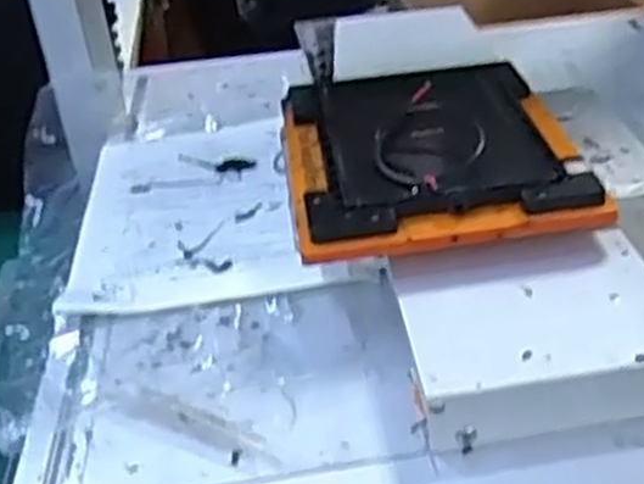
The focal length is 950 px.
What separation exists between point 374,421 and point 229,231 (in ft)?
0.605

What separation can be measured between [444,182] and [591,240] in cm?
7.9

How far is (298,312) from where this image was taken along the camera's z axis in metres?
0.489

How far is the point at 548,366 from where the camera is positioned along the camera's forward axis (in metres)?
0.382

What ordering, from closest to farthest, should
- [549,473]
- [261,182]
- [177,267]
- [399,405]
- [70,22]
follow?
[549,473] → [399,405] → [177,267] → [261,182] → [70,22]

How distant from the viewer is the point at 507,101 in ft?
1.793

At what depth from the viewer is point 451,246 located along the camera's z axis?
0.445m

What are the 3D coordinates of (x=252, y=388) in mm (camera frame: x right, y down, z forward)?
(-31, 67, 439)

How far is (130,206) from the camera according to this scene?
1.972 feet

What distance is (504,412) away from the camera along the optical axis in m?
0.389

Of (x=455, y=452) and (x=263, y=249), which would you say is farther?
(x=263, y=249)

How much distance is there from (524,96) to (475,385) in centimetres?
25.1

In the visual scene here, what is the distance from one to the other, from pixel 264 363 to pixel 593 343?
155 mm

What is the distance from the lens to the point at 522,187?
45.7cm

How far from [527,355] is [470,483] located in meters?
0.058

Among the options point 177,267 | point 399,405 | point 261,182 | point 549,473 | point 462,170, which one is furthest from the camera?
point 261,182

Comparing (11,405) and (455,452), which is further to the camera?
(11,405)

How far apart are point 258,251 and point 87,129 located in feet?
0.829

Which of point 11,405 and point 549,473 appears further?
point 11,405

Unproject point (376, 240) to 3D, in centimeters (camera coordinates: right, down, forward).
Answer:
(2.6, 0.0, 44.3)

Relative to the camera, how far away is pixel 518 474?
37.5 cm

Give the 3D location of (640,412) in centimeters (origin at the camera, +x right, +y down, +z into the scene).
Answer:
(13.3, 7.1, 38.3)

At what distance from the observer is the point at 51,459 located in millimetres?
415
